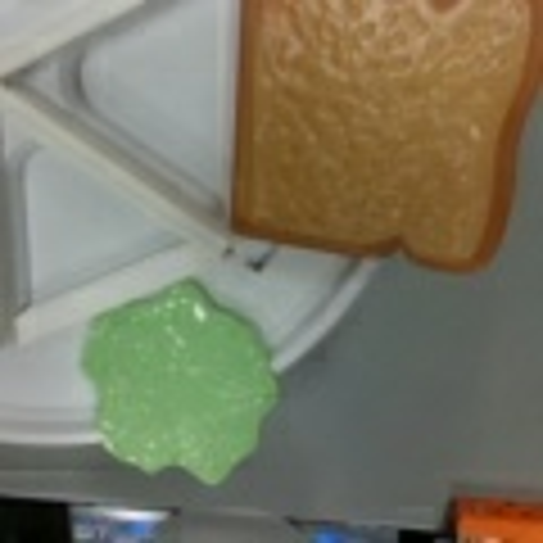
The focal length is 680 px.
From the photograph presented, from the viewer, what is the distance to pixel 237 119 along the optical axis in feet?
0.67

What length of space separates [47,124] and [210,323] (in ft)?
0.27

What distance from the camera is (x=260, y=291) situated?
24.0 centimetres

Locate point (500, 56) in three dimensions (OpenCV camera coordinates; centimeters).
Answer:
(5.4, -6.2, 18.1)

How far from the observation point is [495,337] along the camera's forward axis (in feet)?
1.06

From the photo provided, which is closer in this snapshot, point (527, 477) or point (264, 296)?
point (264, 296)

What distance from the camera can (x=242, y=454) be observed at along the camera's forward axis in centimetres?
24.8

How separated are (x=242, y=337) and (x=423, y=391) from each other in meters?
0.14

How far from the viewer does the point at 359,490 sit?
368 mm

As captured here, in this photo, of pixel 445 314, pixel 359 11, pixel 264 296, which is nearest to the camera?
pixel 359 11

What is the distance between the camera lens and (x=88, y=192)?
0.749 feet

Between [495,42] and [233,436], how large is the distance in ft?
0.51

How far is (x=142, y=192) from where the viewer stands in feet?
0.68

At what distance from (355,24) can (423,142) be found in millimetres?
37

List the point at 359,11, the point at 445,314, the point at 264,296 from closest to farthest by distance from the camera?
the point at 359,11, the point at 264,296, the point at 445,314

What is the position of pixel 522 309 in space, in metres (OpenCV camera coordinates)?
(0.105, 0.008, 0.317)

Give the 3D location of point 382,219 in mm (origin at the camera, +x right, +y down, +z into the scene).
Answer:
(27, -22, 204)

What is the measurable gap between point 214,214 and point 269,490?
205 mm

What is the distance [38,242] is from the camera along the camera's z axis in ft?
0.77

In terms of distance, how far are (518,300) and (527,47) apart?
15.7 centimetres

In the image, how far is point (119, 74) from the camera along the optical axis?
212 millimetres

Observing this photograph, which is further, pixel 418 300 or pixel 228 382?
pixel 418 300
